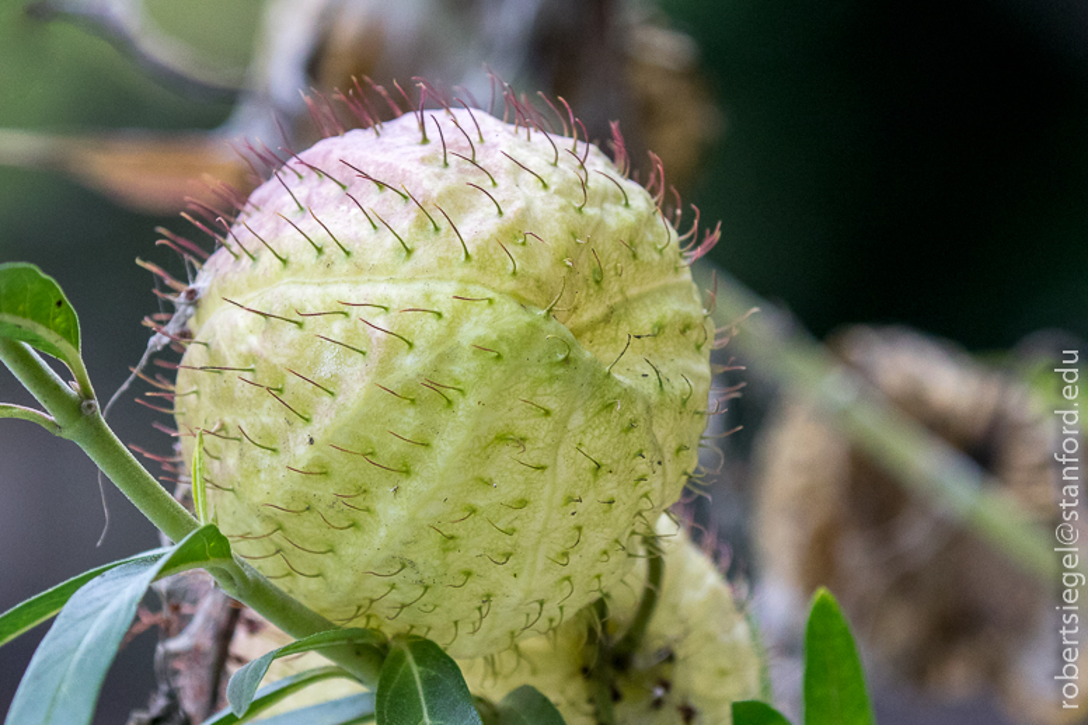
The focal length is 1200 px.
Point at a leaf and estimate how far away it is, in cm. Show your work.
Location: (306, 644)
Edges: (227, 690), (372, 630)
Size in pixels = √((372 - 227)² + (690 - 630)²) = 157 px
True size ≈ 1.7 cm
Depth = focal length × true size / size in pixels = 1200 × 1.7 / 157 = 13.0 cm
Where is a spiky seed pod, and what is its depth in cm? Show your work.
Location: (446, 376)
Edges: (332, 616), (560, 140)
Size in pixels = √((560 - 332)² + (616 - 140)²) = 528 px
True size ≈ 6.1 cm
Depth = focal length × true size / size in pixels = 1200 × 6.1 / 528 = 13.9 cm
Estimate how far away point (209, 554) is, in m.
0.125
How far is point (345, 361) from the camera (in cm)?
13.3
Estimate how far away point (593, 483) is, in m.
0.138
